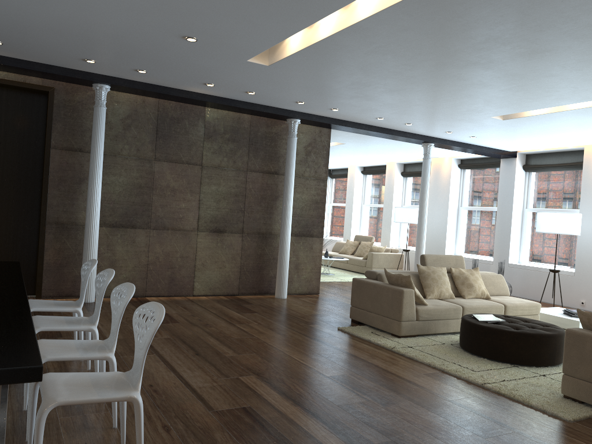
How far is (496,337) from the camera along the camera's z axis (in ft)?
16.9

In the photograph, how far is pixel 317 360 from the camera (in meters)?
4.83

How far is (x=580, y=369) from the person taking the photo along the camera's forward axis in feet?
13.3

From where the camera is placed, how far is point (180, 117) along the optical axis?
300 inches

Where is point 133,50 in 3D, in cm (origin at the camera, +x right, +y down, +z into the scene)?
(-175, -185, 552)

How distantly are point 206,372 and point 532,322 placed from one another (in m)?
3.67

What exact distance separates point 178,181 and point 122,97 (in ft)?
4.63

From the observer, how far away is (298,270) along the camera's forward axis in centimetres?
874

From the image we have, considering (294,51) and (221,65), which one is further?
(221,65)

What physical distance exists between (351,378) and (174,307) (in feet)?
10.8

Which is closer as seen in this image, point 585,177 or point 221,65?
point 221,65

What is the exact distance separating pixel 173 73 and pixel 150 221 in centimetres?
225

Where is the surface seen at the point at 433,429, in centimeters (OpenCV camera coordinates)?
(91, 137, 339)

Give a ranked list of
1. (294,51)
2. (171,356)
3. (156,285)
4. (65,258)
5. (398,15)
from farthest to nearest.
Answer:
1. (156,285)
2. (65,258)
3. (294,51)
4. (171,356)
5. (398,15)

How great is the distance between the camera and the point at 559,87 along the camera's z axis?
576cm

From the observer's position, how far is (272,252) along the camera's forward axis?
8483mm

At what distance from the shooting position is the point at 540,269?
33.3 feet

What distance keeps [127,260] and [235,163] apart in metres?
2.19

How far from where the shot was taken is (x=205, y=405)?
352 centimetres

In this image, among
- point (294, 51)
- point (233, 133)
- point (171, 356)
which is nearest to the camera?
point (171, 356)

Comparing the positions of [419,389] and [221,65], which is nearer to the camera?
[419,389]

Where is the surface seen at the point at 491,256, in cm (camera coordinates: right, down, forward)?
(440, 78, 1157)

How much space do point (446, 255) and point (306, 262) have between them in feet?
8.23
